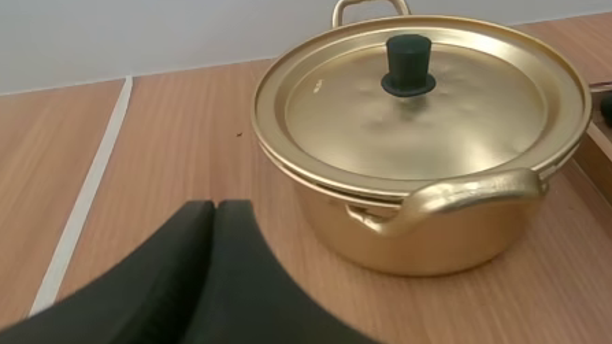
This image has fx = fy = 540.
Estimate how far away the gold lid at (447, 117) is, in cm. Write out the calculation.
True span ≈ 16.6 cm
Edge pixels: (275, 63), (569, 156)
Span in pixels = √((569 − 275)² + (156 − 63)²) = 308 px
Distance = focal length × true span ÷ span in pixels = 540 × 16.6 ÷ 308 = 29.1 cm
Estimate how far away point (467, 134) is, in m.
0.247
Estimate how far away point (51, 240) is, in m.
0.328
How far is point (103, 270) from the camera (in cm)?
30.2
